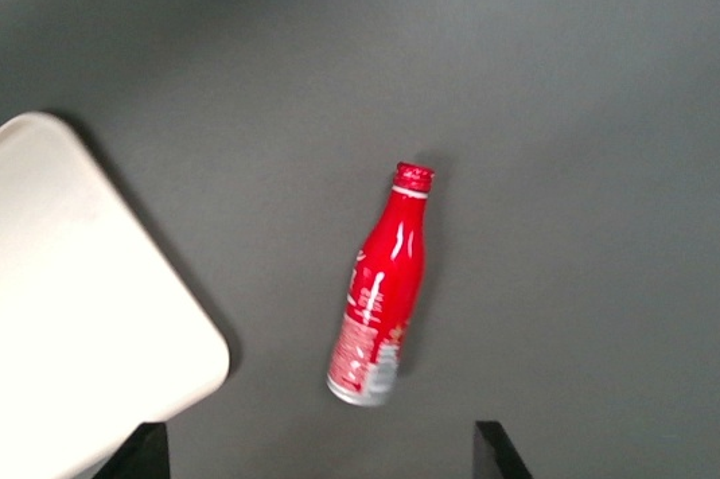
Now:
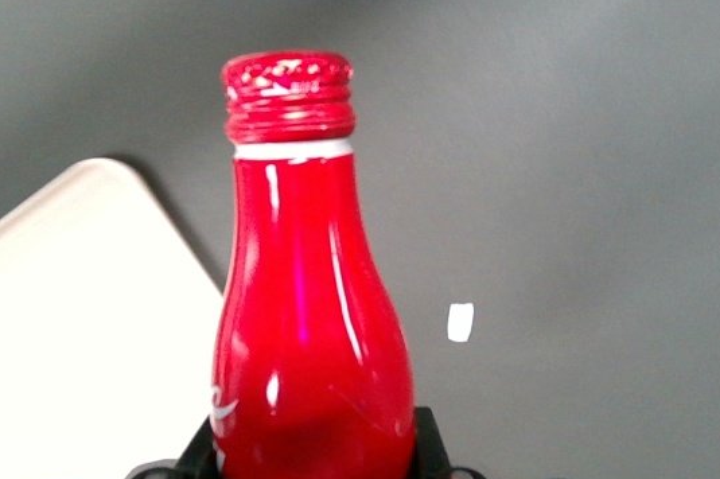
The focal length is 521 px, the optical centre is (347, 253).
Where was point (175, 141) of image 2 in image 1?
[109, 100]
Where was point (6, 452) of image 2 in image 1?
out of view
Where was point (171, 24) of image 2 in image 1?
out of view
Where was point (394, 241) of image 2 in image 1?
[321, 198]
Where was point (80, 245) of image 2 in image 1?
[19, 201]
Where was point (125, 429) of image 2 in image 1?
[70, 379]
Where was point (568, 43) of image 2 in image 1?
[486, 5]
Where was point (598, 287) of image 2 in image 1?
[515, 242]
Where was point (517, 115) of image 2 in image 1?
[437, 75]
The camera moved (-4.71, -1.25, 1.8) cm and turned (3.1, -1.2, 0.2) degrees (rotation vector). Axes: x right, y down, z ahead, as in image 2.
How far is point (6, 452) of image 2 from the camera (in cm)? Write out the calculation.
In image 1: out of view, so can't triangulate
Depth by eye ≈ 44.5 cm
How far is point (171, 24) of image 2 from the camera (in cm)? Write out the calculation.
In image 1: out of view, so can't triangulate
Depth by eye ≈ 38.3 cm
